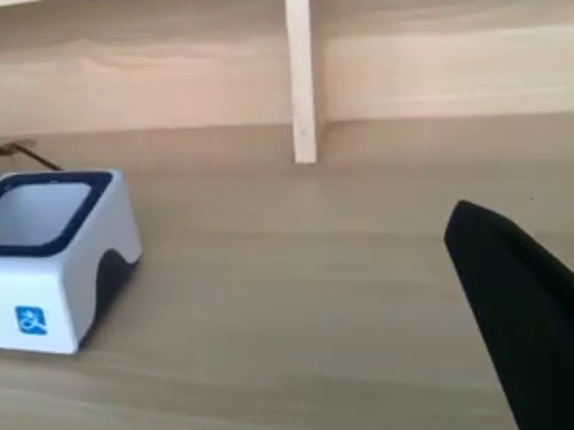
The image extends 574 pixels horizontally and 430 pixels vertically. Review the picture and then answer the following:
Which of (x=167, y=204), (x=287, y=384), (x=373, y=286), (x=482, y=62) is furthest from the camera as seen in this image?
(x=482, y=62)

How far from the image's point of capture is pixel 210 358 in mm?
325

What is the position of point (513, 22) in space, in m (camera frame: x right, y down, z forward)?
(0.175, -0.153, 0.551)

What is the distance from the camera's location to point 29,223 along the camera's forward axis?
0.349 m

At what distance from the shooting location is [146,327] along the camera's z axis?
0.350 metres

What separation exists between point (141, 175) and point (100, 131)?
14.4 cm

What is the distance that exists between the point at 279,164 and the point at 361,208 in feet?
0.353

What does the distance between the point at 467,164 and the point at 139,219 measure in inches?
9.89

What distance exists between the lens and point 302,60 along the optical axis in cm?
50.0

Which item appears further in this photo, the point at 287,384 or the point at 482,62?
the point at 482,62

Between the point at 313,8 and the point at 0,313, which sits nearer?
the point at 0,313

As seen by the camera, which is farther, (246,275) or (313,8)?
(313,8)

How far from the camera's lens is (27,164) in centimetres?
60.2

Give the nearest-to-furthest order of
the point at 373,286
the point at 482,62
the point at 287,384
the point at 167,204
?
the point at 287,384 < the point at 373,286 < the point at 167,204 < the point at 482,62

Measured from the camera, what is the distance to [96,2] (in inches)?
23.55

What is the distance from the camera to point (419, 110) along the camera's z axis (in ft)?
1.974

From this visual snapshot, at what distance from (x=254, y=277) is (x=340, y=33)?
11.39 inches

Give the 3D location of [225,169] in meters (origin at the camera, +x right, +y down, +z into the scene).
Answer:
(-0.054, -0.038, 0.541)

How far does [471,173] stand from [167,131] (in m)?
0.296

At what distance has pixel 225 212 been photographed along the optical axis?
472 millimetres

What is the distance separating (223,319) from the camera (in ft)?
1.158

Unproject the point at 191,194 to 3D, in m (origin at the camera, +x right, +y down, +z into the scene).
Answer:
(-0.079, -0.016, 0.505)

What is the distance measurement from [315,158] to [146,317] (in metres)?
0.234
